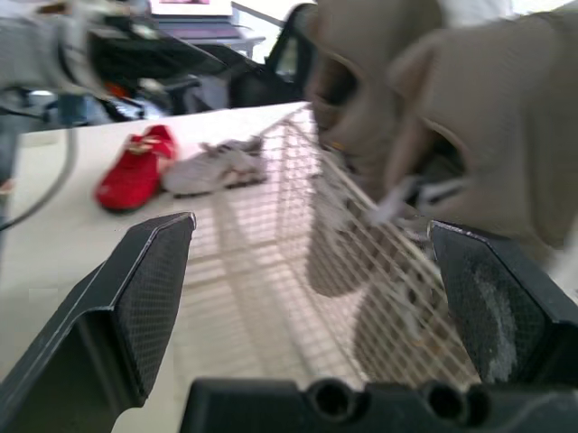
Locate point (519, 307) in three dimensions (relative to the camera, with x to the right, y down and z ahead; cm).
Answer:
(4.3, 1.8, 6.4)

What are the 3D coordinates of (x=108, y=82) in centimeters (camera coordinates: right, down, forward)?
(-15.3, -11.2, 30.2)

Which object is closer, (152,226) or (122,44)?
(152,226)

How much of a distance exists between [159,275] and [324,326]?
0.31 meters

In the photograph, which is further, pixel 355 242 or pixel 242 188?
pixel 242 188

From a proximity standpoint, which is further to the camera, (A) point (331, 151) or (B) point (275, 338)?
(B) point (275, 338)

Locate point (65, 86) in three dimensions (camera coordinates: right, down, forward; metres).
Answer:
(-0.199, -0.114, 0.315)

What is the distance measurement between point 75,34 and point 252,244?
0.858 feet

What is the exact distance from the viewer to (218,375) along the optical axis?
317 mm

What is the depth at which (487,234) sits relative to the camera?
79mm

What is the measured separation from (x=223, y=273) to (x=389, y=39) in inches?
12.00

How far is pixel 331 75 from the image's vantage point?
0.24 m

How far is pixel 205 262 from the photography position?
1.382 ft

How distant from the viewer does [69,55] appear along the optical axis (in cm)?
29.5

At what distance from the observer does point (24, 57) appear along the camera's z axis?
30.2 cm

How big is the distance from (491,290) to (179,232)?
74mm

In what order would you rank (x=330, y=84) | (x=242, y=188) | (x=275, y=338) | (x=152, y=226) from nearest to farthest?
(x=152, y=226) < (x=330, y=84) < (x=275, y=338) < (x=242, y=188)

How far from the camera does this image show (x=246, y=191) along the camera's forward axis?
1.755 feet

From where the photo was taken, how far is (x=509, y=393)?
4.8cm

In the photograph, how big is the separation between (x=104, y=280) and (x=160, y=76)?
27.9 centimetres

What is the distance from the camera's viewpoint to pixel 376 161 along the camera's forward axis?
0.23 metres

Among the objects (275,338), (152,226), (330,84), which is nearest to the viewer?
(152,226)

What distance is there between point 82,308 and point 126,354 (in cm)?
1.3
